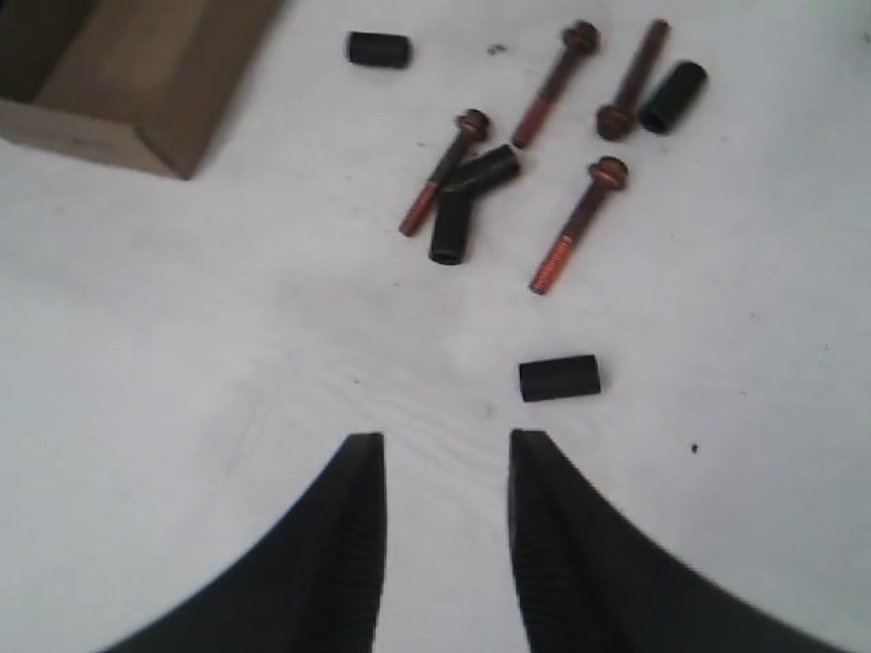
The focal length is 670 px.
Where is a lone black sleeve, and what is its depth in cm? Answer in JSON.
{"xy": [557, 378], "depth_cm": 29.4}
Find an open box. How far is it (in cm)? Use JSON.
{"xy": [136, 95], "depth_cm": 42.5}
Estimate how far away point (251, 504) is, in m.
0.319
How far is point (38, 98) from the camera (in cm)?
44.2
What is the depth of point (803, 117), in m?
0.326
